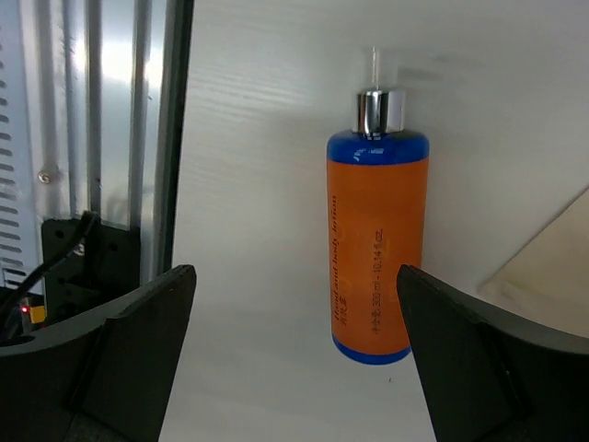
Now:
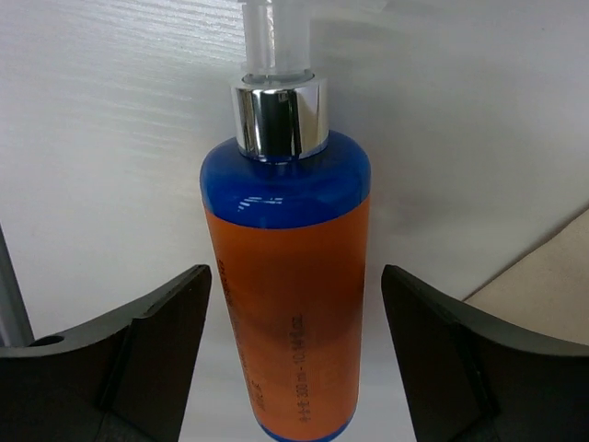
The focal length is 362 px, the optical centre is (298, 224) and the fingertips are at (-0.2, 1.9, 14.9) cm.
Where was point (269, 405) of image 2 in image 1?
[350, 316]
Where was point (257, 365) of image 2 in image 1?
[346, 277]
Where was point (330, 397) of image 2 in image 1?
[396, 312]
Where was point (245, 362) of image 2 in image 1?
[336, 279]
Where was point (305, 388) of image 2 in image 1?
[378, 297]
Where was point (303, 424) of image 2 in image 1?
[373, 336]
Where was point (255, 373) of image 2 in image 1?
[343, 286]
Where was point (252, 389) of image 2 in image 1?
[338, 306]
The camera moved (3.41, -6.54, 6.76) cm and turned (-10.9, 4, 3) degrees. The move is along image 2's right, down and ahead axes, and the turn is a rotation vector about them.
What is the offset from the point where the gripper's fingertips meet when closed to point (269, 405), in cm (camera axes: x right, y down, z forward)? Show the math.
Match in image 1: (350, 316)
Lens distortion: small
Corrected for the turn = (350, 316) rotated by (10.9, -4, -3) degrees = (326, 243)
Shift in y = 243 − 405 = -162 px
Pixels from centre = 243 − 224 = 19 px
Depth = (focal length × move down − pixels from centre × move ahead) / shift = (362 × (-6.54) − 19 × 6.76) / (-162) = (-2367.48 − 128.44) / (-162) = -2495.92 / (-162) = 15.4 cm
Right of the camera = (x − centre x) × depth / focal length = (269 − 298) × 15.4 / 362 = -1.2 cm
Down from the camera = (y − centre y) × depth / focal length = (405 − 224) × 15.4 / 362 = 7.7 cm
Offset = (right, down, depth) − fingertips = (-1.2, 7.7, 15.4) − (-0.2, 1.9, 14.9) = (-1.0, 5.8, 0.5) cm
Would the fingertips close on that exact spot? no
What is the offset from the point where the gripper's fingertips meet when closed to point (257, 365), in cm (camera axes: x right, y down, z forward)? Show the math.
Match in image 1: (346, 277)
Lens distortion: small
Corrected for the turn = (346, 277) rotated by (10.9, -4, -3) degrees = (321, 206)
Shift in y = 206 − 365 = -159 px
Pixels from centre = 206 − 224 = -18 px
Depth = (focal length × move down − pixels from centre × move ahead) / shift = (362 × (-6.54) − (-18) × 6.76) / (-159) = (-2367.48 − (-121.68)) / (-159) = -2245.8 / (-159) = 14.1 cm
Right of the camera = (x − centre x) × depth / focal length = (257 − 298) × 14.1 / 362 = -1.6 cm
Down from the camera = (y − centre y) × depth / focal length = (365 − 224) × 14.1 / 362 = 5.5 cm
Offset = (right, down, depth) − fingertips = (-1.6, 5.5, 14.1) − (-0.2, 1.9, 14.9) = (-1.4, 3.6, -0.8) cm
Would the fingertips close on that exact spot? maybe
